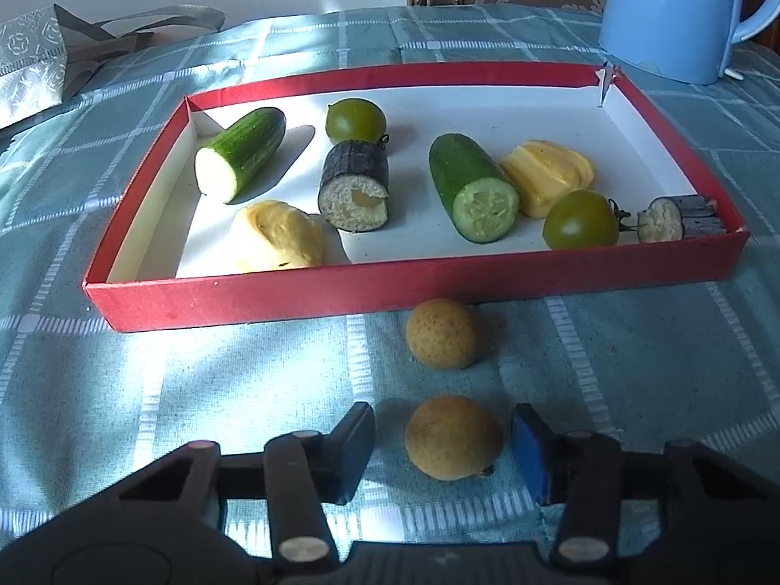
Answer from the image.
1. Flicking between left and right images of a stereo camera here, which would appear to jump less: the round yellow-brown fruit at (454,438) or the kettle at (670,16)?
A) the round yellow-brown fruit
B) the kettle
B
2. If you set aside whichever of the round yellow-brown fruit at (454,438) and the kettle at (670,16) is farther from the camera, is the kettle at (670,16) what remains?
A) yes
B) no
B
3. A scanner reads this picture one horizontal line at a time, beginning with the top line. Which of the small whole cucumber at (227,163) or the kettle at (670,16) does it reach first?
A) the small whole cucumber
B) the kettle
B
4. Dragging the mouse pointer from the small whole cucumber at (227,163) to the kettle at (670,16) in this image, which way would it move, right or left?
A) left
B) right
B
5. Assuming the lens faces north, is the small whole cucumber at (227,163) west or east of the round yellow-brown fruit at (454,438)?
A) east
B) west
B
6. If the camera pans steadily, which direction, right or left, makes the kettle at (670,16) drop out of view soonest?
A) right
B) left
B
